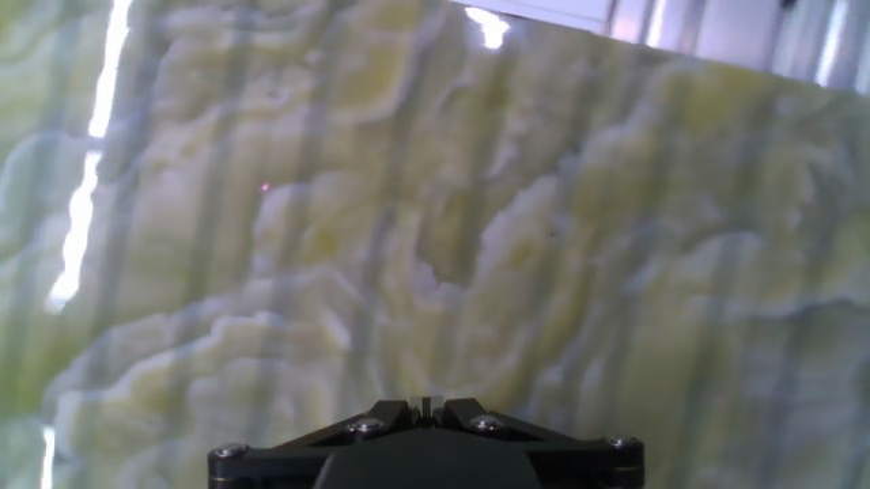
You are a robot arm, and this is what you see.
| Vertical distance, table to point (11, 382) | 0.000 m |
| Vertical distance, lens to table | 0.286 m |
